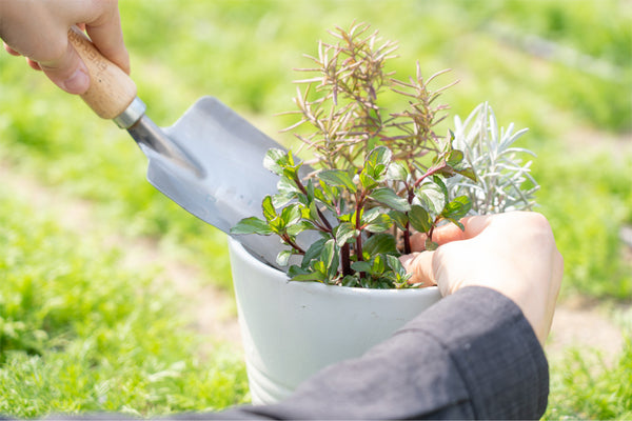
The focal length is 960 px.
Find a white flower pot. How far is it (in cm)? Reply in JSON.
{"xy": [309, 322], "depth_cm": 68.5}
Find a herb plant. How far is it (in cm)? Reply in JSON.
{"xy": [362, 169], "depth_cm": 68.2}
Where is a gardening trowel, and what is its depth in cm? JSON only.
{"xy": [191, 151], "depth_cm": 83.4}
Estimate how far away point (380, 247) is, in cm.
71.3
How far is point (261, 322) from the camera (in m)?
0.719
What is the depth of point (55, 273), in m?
1.053
